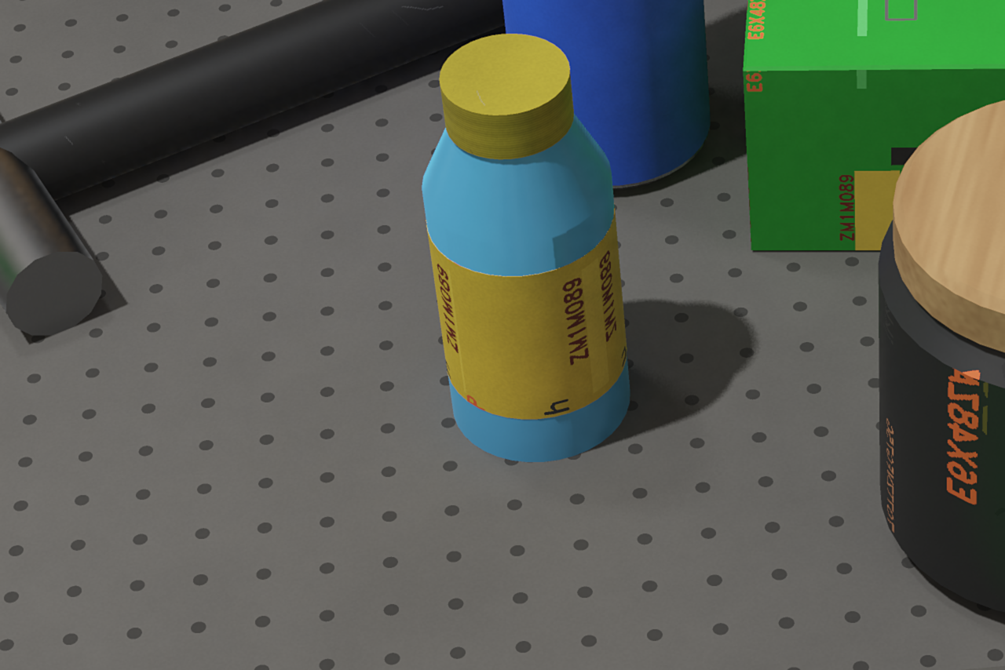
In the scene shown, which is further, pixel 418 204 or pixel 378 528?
pixel 418 204

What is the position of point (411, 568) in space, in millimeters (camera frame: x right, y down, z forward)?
(-22, 56, 729)

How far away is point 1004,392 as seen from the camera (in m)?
0.65

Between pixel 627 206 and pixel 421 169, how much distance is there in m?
0.06

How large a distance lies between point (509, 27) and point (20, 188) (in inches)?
5.37

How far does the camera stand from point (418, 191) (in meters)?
0.83

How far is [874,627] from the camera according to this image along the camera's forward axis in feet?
2.30

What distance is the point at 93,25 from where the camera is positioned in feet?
2.95

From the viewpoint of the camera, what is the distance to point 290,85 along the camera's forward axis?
2.775 feet

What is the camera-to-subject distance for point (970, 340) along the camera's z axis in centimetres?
65.1

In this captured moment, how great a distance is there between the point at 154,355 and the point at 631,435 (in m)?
0.13

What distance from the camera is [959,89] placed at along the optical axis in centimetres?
75.6

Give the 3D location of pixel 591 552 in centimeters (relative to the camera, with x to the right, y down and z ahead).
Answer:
(2.1, 5.2, 72.7)

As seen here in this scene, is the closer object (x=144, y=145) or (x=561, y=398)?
(x=561, y=398)

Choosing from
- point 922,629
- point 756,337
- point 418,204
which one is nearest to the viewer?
point 922,629

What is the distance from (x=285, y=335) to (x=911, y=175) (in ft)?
0.64

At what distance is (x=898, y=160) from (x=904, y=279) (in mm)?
117

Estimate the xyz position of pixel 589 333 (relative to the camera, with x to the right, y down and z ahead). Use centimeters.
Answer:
(2.1, 0.0, 72.8)

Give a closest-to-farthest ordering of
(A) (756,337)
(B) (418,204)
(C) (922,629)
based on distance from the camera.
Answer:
(C) (922,629) < (A) (756,337) < (B) (418,204)

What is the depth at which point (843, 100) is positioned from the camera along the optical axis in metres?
0.76

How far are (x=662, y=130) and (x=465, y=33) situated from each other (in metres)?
0.08

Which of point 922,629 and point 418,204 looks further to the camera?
point 418,204

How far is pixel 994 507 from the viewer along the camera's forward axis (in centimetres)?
67.2
